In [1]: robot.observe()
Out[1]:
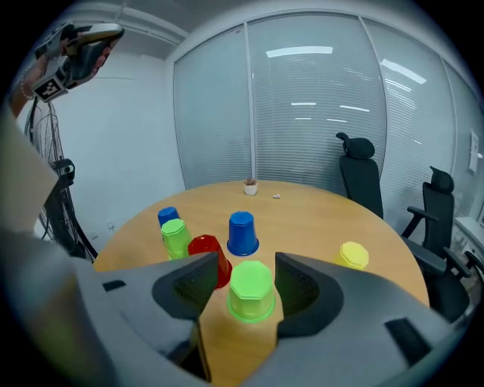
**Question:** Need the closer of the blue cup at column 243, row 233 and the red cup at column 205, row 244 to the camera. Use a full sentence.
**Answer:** In this photo, of the blue cup at column 243, row 233 and the red cup at column 205, row 244, the one closer to the camera is the red cup.

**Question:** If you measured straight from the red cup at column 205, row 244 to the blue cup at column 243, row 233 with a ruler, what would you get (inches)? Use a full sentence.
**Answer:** A string stretched from the red cup at column 205, row 244 to the blue cup at column 243, row 233 would measure 3.0 in.

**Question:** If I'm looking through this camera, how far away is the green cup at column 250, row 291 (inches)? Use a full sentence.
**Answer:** Looking through the camera, the green cup at column 250, row 291 is about 3.6 in away.

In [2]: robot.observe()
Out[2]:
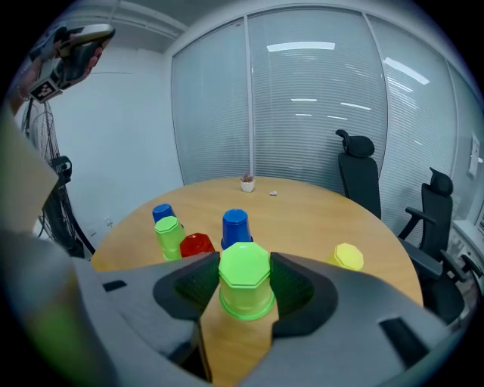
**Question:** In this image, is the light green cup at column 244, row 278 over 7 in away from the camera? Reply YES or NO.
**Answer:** NO

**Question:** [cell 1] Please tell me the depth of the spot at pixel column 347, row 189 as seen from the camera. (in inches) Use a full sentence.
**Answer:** The spot at pixel column 347, row 189 has a depth from the camera of 17.5 in.

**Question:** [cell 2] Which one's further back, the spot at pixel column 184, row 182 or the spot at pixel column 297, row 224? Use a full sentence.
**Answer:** Of the spot at pixel column 184, row 182 and the spot at pixel column 297, row 224, the one farther from the camera is the spot at pixel column 184, row 182.

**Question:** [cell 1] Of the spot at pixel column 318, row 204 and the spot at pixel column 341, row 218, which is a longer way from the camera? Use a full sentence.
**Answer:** Ranking the spot at pixel column 318, row 204 and the spot at pixel column 341, row 218 by depth, the farther comes out as the spot at pixel column 318, row 204.

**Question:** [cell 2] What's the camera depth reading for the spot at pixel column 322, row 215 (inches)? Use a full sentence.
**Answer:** The estimated depth of the spot at pixel column 322, row 215 from the camera is 12.7 in.

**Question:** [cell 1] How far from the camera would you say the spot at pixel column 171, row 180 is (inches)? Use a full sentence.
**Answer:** Relative to the camera, the spot at pixel column 171, row 180 sits at a depth of 57.5 in.

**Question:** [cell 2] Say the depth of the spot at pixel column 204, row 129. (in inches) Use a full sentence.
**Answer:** The distance between the lens and the spot at pixel column 204, row 129 is 42.4 in.

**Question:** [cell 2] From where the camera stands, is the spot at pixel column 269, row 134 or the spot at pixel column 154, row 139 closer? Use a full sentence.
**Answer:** Of the spot at pixel column 269, row 134 and the spot at pixel column 154, row 139, the camera is closer to the spot at pixel column 269, row 134.

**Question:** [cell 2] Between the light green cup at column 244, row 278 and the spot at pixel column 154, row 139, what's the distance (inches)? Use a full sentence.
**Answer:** The direct distance between the light green cup at column 244, row 278 and the spot at pixel column 154, row 139 works out to 69.3 in.

